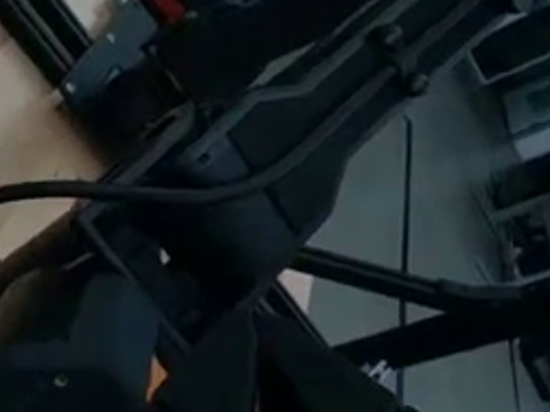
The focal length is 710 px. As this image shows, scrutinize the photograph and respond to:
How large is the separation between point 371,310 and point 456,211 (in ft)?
6.793

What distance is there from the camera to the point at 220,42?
0.555 metres

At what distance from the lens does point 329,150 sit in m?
0.305

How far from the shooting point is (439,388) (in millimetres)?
3712

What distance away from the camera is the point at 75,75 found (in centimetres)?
61.8

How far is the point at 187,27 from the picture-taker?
567 millimetres

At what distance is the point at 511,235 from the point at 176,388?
6143mm

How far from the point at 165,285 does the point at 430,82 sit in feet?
0.500

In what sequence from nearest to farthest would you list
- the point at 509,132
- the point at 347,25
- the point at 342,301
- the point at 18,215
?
the point at 347,25 < the point at 18,215 < the point at 342,301 < the point at 509,132

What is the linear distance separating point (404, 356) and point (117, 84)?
0.402m

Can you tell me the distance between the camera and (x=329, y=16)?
1.620 ft

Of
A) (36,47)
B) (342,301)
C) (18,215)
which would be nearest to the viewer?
(18,215)

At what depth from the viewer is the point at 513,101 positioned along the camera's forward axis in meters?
6.185

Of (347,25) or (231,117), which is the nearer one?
(231,117)

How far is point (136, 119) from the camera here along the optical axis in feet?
2.076

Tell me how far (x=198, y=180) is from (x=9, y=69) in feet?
1.256

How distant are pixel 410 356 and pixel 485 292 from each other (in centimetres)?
10.5

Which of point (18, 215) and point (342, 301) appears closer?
point (18, 215)

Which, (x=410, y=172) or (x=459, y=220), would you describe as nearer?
(x=410, y=172)

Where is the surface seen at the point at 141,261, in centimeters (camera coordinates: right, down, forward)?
(-5.2, 2.2, 27.1)

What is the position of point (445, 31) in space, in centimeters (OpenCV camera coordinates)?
(7.6, -7.8, 33.2)

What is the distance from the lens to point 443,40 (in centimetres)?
33.2

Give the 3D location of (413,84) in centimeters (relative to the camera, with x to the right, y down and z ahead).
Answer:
(6.0, -5.4, 32.6)
